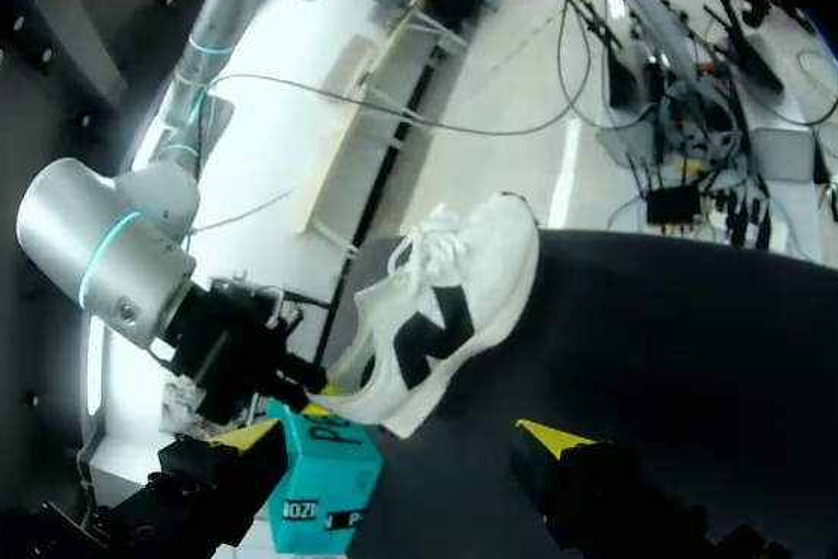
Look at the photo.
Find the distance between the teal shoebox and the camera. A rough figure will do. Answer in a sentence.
From the viewpoint of this photo, the teal shoebox is 481 mm away.
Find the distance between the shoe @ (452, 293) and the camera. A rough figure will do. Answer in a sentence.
From the viewpoint of this photo, the shoe @ (452, 293) is 280 mm away.
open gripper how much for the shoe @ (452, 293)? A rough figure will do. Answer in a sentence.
The real-world width of the shoe @ (452, 293) is close to 111 mm.
